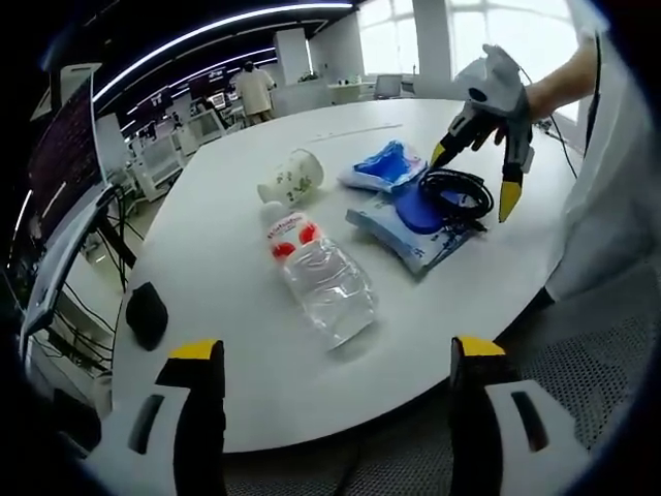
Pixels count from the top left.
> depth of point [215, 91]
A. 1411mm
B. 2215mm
B.
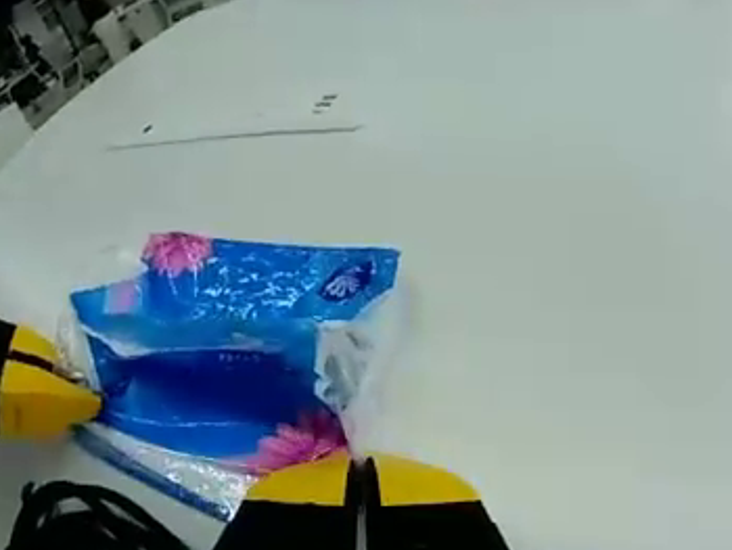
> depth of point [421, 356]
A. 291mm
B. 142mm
B.
